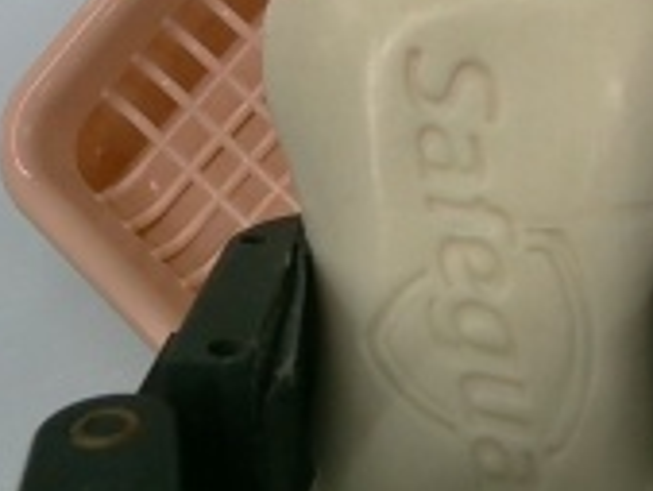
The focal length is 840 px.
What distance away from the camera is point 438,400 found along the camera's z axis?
0.084 m

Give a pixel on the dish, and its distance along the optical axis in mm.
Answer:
(179,125), 184 mm

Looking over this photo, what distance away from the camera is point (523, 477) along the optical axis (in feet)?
0.272

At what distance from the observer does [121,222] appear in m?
0.181

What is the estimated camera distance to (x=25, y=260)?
20.6 cm

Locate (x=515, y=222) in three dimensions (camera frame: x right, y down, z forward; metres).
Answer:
(0.019, -0.002, 0.082)

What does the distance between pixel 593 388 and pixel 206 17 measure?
13.0 centimetres

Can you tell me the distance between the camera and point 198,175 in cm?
18.3

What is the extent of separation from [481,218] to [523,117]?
11 millimetres

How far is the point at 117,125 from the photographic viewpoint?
0.608 ft

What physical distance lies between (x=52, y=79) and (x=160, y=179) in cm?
2.9

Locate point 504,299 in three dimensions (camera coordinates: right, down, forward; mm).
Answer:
(18, 5, 83)

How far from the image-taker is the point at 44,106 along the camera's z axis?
17.3 centimetres

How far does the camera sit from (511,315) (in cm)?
8.2
